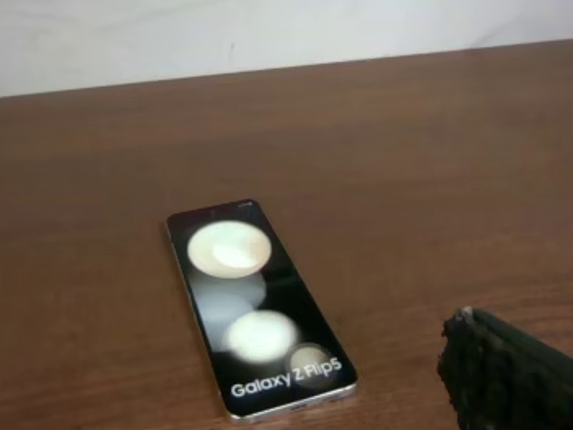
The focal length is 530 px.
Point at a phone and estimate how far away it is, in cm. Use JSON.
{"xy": [284, 370], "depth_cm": 27.4}
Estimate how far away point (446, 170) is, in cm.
43.9
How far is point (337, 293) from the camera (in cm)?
32.6
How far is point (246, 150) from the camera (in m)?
0.478
